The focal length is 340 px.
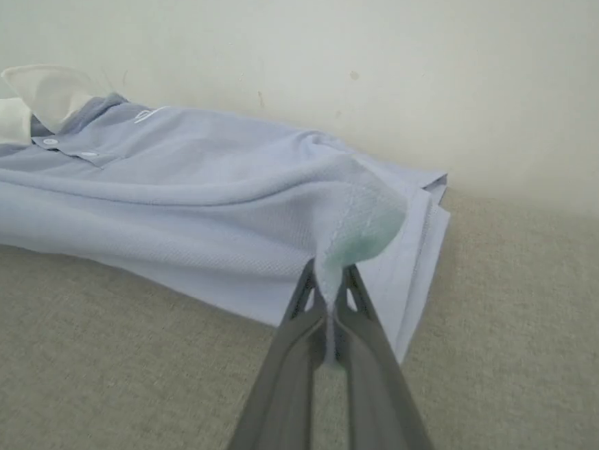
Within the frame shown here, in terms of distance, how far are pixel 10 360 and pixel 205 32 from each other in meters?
0.380

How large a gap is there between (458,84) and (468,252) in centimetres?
20.1

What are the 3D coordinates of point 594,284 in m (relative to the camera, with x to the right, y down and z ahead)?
(0.212, 0.043, 0.222)

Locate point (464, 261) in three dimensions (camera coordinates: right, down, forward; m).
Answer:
(0.119, 0.027, 0.236)

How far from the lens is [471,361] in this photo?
18.1 cm

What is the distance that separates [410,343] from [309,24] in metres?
0.336

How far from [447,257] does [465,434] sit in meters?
0.117

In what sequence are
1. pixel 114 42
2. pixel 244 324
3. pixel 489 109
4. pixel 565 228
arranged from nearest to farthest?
pixel 244 324
pixel 565 228
pixel 489 109
pixel 114 42

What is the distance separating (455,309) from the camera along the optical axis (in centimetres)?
20.6

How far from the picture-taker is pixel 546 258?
241 mm

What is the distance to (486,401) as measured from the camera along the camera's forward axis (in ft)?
0.544

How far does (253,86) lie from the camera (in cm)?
44.0

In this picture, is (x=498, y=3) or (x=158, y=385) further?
(x=498, y=3)

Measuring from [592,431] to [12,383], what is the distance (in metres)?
0.295

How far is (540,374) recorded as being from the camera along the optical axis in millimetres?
175

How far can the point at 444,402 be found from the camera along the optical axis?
0.166 metres

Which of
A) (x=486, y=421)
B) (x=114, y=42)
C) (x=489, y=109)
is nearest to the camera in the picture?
(x=486, y=421)

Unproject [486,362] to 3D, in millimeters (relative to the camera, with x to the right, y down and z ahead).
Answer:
(105, 77, 181)

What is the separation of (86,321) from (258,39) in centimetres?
33.8

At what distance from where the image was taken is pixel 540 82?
1.023ft

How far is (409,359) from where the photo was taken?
7.19 inches

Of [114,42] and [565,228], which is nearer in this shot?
[565,228]
